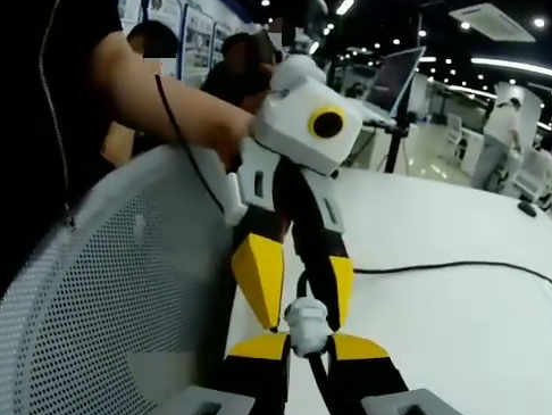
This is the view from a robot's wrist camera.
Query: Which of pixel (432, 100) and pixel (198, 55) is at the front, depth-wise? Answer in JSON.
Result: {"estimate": "pixel (198, 55)"}
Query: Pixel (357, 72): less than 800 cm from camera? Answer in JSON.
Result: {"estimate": true}
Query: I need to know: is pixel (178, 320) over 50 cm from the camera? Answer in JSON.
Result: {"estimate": false}
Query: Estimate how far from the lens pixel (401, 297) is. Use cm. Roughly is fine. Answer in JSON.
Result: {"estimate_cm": 26}
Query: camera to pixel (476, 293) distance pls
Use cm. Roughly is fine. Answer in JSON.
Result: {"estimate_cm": 25}
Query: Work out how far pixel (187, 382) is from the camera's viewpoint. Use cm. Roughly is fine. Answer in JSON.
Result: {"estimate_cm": 17}
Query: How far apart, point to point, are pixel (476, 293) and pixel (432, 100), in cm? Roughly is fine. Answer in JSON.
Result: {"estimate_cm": 581}
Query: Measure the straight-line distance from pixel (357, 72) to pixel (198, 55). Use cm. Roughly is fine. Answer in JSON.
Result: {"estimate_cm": 328}
